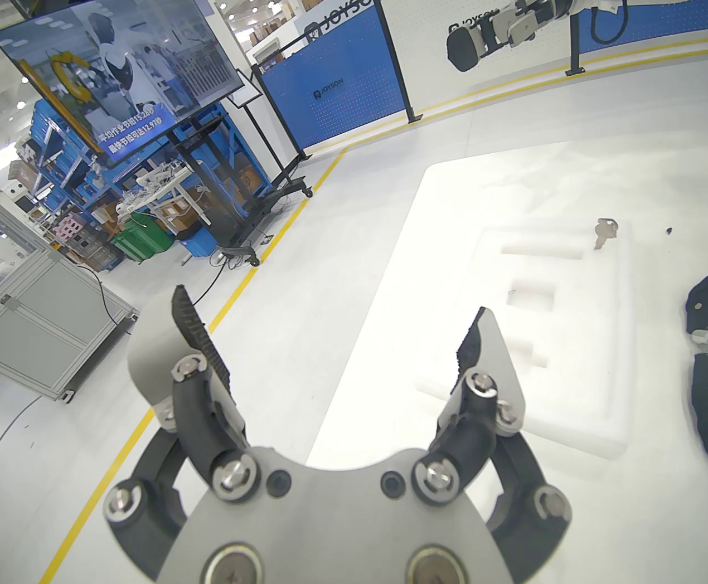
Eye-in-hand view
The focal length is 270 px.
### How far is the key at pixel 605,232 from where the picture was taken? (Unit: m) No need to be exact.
roughly 0.4 m

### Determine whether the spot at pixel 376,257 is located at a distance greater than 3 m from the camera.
no

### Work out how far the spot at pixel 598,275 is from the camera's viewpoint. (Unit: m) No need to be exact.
roughly 0.3 m

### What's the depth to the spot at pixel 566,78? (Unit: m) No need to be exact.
roughly 2.2 m

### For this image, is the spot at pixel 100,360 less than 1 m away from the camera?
no

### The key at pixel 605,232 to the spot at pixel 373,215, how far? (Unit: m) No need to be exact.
roughly 1.6 m

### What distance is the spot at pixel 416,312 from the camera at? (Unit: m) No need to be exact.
roughly 0.4 m

